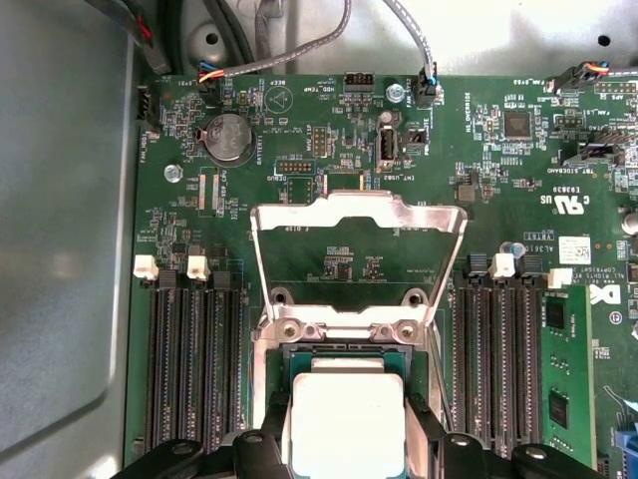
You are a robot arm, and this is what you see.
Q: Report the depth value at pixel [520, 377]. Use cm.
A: That's 15.5 cm.
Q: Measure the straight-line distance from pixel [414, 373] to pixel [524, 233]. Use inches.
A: About 2.9 in apart.
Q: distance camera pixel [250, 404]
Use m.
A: Somewhere near 0.159 m.
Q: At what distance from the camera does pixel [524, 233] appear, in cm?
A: Approximately 16.4 cm.
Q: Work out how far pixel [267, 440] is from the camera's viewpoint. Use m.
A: Looks like 0.107 m.
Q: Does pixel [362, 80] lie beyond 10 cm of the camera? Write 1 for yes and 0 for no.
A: 1
